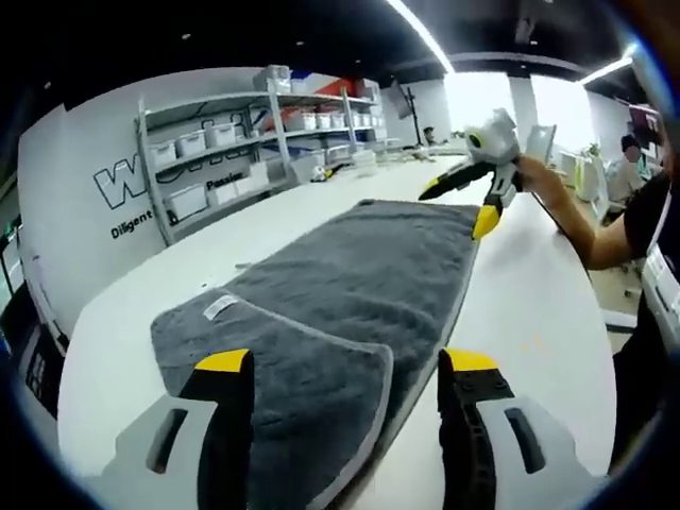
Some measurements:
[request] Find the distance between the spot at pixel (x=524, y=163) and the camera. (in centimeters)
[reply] About 23.9 centimeters.
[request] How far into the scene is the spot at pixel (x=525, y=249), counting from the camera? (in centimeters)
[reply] About 26.2 centimeters.
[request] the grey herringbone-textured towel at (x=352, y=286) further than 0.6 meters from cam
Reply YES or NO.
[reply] NO.
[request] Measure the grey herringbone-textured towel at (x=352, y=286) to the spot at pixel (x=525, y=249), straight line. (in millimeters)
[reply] About 269 millimeters.
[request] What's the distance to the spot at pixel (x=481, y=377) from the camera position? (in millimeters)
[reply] About 72 millimeters.
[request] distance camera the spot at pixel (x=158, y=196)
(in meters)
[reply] About 1.347 meters.
